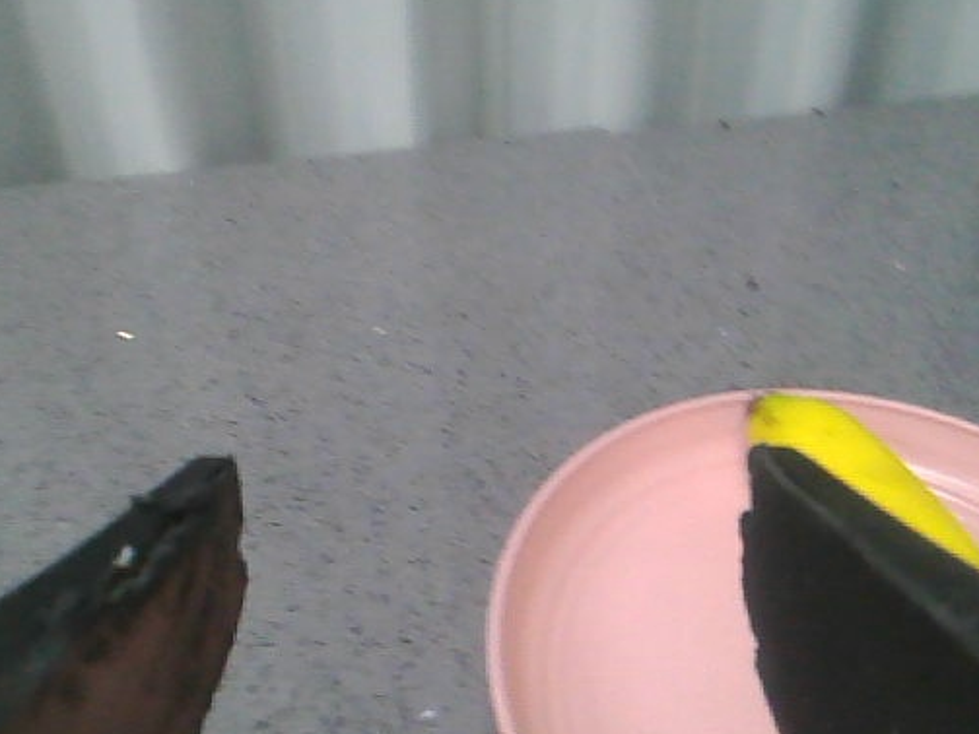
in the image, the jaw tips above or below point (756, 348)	below
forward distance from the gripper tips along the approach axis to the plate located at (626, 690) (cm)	12
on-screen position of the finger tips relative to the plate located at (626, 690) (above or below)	above
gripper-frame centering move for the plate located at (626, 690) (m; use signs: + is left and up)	[-0.04, -0.13]
